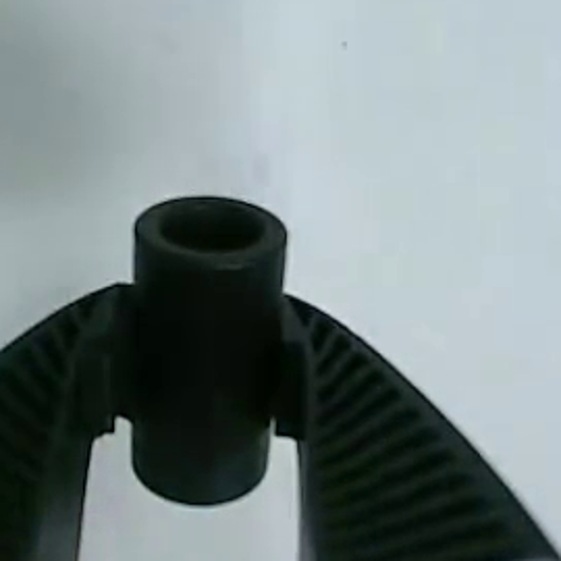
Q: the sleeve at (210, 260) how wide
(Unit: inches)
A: 0.8 in
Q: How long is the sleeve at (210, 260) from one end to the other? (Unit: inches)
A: 1.7 in
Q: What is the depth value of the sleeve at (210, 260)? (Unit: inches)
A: 4.7 in
